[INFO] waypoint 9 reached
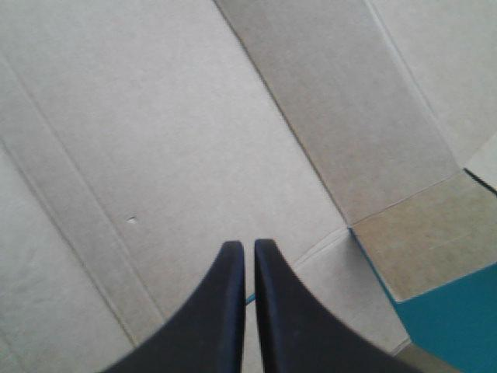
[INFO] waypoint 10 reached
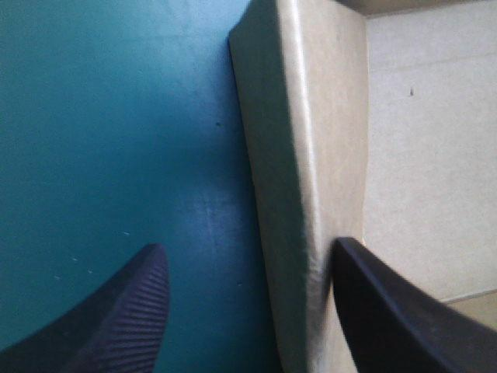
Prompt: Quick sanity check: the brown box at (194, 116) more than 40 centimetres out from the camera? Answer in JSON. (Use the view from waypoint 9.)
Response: {"value": false}

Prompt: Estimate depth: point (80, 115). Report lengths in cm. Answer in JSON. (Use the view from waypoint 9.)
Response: {"value_cm": 25.7}

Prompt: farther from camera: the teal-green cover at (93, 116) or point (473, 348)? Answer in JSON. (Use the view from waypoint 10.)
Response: {"value": "teal-green cover at (93, 116)"}

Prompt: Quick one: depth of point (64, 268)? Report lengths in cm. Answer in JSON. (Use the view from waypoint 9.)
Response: {"value_cm": 24.4}

